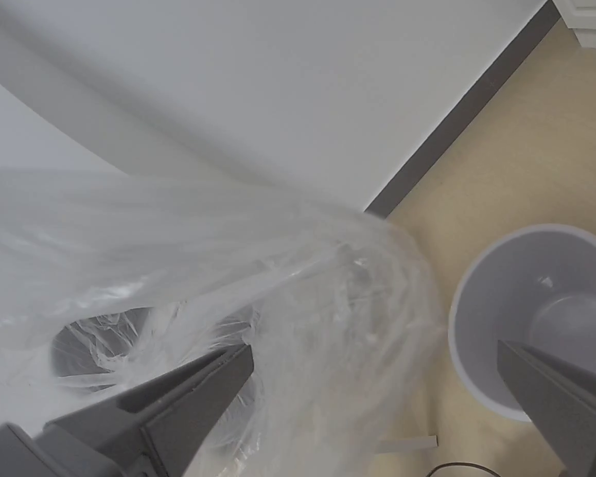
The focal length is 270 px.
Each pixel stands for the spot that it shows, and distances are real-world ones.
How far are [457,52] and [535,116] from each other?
32.8 cm

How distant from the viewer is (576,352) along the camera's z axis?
272 millimetres

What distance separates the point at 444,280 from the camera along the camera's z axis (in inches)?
24.45

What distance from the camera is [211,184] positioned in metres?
0.794

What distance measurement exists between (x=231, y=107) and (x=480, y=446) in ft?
3.469

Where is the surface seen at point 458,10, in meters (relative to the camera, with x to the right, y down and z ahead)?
(0.448, -0.708, 0.540)

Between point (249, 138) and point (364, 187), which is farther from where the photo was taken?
point (364, 187)

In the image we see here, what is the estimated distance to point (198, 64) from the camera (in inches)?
27.61

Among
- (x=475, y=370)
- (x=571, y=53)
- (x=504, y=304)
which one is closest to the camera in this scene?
(x=475, y=370)

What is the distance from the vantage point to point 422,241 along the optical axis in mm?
761

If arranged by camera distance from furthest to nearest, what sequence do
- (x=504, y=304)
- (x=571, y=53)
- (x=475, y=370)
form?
(x=571, y=53) > (x=504, y=304) > (x=475, y=370)

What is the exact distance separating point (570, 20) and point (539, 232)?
29.13 inches

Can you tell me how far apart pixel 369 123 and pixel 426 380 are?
0.761 meters

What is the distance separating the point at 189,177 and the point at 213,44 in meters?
0.390

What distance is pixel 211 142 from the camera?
0.845 metres

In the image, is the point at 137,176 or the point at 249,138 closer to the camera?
the point at 137,176

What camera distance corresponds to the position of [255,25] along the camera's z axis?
63.4cm

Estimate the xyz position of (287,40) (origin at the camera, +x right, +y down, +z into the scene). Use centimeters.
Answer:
(-5.9, -55.6, 65.7)

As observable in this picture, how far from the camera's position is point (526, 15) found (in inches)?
19.33

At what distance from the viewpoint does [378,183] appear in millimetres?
915

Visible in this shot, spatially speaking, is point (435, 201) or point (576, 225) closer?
point (576, 225)

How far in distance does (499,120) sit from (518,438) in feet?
2.810

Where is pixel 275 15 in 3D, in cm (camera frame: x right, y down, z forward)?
(-10.1, -61.5, 61.6)
